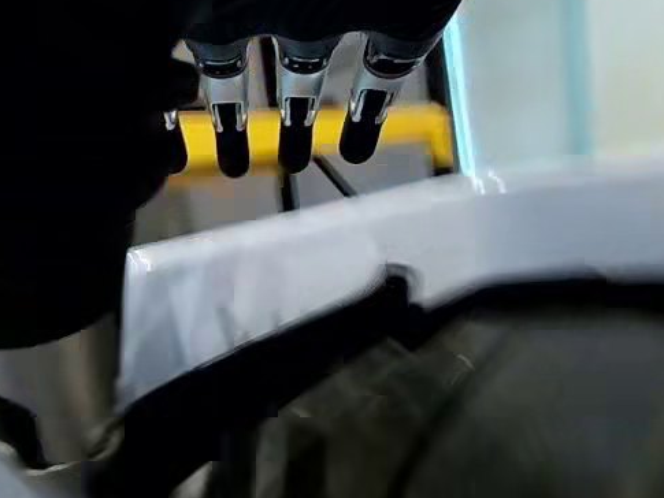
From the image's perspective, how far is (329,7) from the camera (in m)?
0.072

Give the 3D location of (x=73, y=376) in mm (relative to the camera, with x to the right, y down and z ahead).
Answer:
(-45, 23, 72)

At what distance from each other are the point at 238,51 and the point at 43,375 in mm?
102

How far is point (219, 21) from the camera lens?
7.1cm

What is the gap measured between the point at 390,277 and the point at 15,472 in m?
0.213

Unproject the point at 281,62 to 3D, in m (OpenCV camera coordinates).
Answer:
(-0.018, -0.067, 0.153)

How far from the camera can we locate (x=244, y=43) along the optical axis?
0.406ft

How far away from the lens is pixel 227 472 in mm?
160

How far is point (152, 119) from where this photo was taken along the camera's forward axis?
55 mm

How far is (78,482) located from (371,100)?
13.8 centimetres

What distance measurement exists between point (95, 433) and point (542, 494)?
6.08 inches

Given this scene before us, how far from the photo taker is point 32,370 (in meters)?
0.067

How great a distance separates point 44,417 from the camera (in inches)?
2.91

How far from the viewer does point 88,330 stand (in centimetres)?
6.8

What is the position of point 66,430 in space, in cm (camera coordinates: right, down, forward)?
(-5.1, 3.5, 7.8)

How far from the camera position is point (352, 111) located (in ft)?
0.535
